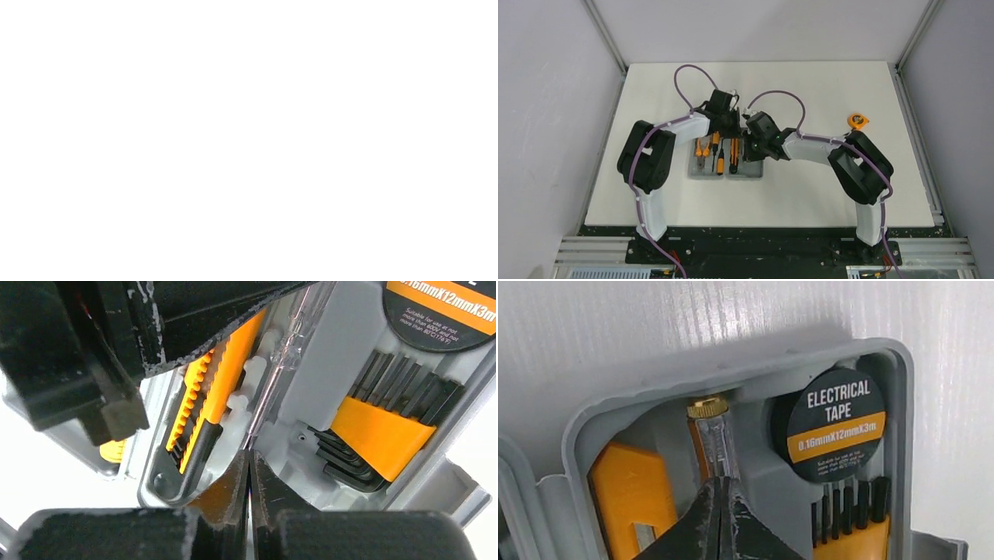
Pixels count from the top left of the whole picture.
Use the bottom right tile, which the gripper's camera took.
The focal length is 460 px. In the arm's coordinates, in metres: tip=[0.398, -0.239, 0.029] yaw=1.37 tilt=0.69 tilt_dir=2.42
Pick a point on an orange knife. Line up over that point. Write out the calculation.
Orange knife: pixel (629, 489)
Going straight down, the gripper lands at: (701, 469)
Error right in the image ~ -0.026 m
Error up in the image ~ -0.002 m
Image right, in the arm's axes = (cos(yaw), sin(yaw)) = (cos(1.37), sin(1.37)) = (0.199, 0.980)
Image up, in the arm's axes = (-sin(yaw), cos(yaw)) = (-0.980, 0.199)
Move = error right * image right + error up * image up = -0.026 * (0.199, 0.980) + (-0.002) * (-0.980, 0.199) = (-0.003, -0.026) m
New position = tip + move = (0.398, -0.239) + (-0.003, -0.026) = (0.395, -0.265) m
Distance to move = sqrt((-0.003)**2 + (-0.026)**2) = 0.026 m
Lined up before moving (within 0.02 m)? 0.026 >= 0.02, so no
